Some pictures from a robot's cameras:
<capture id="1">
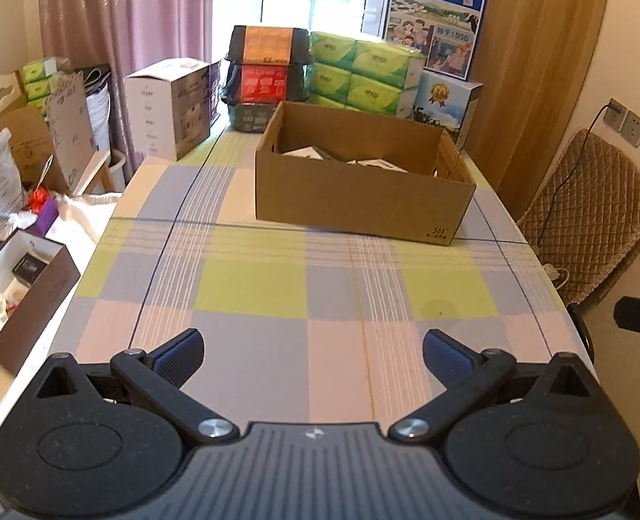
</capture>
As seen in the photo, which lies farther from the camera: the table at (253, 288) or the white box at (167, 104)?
white box
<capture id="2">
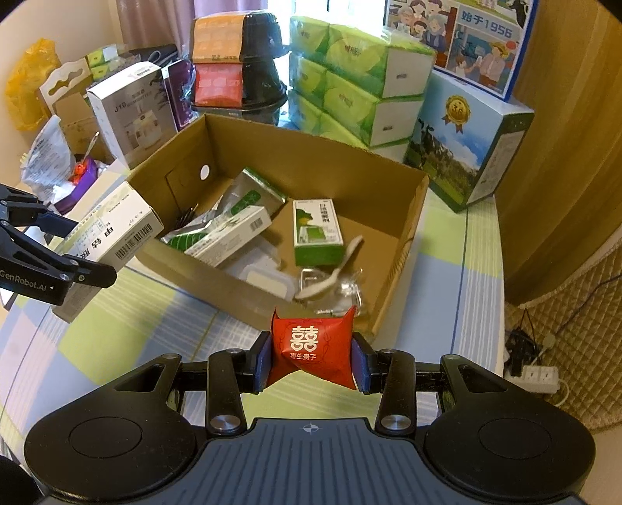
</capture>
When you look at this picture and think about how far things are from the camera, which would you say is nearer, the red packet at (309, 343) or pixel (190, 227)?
red packet at (309, 343)
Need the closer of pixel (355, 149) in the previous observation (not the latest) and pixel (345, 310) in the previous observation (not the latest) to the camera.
pixel (345, 310) in the previous observation (not the latest)
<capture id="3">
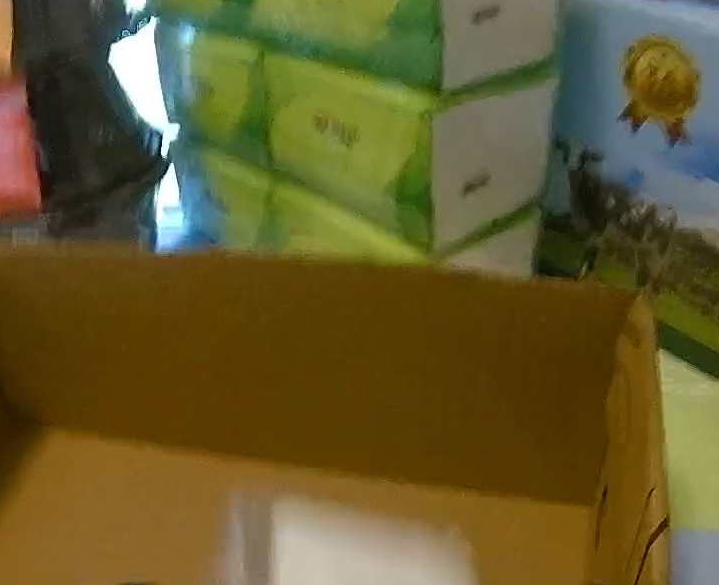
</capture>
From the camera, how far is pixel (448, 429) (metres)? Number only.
0.330
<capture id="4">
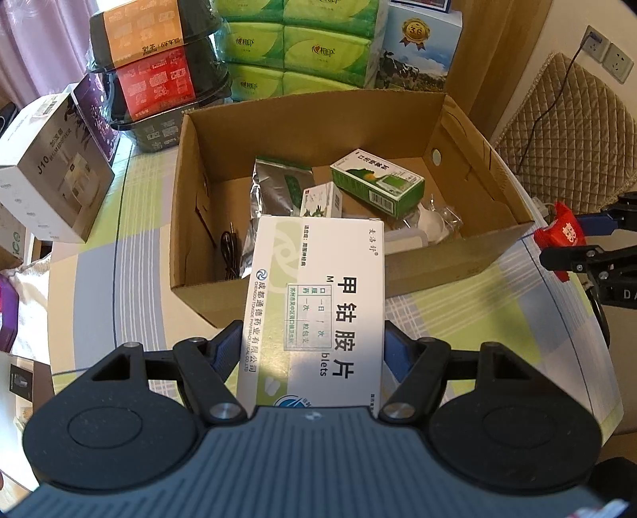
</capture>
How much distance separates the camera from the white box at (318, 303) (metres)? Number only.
0.144
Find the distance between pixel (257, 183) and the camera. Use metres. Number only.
0.354
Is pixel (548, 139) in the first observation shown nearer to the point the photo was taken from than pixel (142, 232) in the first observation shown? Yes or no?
No.
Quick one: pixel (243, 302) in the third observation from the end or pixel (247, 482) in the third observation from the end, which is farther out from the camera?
pixel (243, 302) in the third observation from the end
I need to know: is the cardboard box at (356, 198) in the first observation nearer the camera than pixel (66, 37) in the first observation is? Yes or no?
Yes.
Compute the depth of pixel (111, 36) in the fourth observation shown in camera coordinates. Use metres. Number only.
0.235
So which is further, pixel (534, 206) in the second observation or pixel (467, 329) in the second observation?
pixel (534, 206) in the second observation
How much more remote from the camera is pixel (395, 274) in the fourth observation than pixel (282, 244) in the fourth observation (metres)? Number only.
0.098
